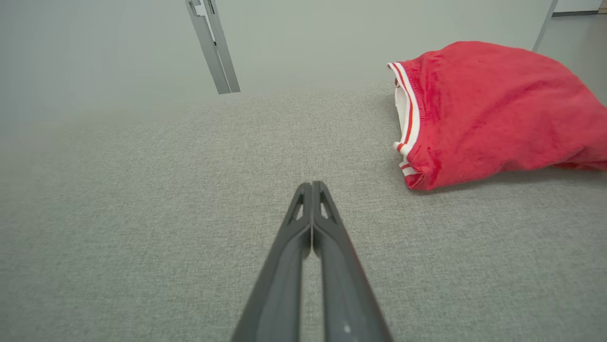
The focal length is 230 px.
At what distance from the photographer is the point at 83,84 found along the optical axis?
732 mm

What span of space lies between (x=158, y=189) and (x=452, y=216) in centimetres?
27.1

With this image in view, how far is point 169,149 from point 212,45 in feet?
1.73

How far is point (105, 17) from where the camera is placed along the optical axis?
0.62m

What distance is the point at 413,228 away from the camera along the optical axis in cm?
17.8

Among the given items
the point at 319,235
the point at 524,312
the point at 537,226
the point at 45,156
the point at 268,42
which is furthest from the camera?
the point at 268,42

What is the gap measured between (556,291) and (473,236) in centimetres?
5.4

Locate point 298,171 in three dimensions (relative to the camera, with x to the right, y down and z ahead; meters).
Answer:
(-0.005, 0.001, 0.234)

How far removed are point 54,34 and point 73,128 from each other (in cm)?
49.3

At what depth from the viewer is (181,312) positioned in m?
0.16

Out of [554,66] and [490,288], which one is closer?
[490,288]

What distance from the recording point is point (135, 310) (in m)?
0.16

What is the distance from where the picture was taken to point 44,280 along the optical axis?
182 mm

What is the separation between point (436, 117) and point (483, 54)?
9.8cm

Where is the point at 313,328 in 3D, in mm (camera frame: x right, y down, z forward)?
(6, 97, 142)

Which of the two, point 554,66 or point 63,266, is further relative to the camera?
point 554,66

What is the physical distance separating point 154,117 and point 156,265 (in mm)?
285

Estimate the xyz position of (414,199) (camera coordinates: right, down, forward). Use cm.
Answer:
(9.3, 2.4, 19.7)

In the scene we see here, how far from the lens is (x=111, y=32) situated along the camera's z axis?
64.4 centimetres

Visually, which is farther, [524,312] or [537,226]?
[537,226]

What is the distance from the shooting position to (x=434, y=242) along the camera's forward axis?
169 mm

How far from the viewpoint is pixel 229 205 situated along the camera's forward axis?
0.695 feet

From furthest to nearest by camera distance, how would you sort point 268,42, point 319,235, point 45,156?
point 268,42, point 45,156, point 319,235
